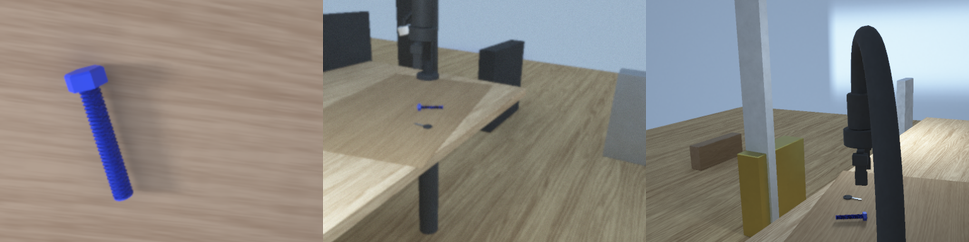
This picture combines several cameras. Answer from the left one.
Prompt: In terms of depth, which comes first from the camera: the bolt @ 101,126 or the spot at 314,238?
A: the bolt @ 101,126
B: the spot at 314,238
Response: A

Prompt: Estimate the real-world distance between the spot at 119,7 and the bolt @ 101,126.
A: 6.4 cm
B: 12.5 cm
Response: A

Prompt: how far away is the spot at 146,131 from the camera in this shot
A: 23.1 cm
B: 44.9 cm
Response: A

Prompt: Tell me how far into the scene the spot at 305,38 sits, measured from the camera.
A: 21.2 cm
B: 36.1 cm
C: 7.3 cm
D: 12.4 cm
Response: A

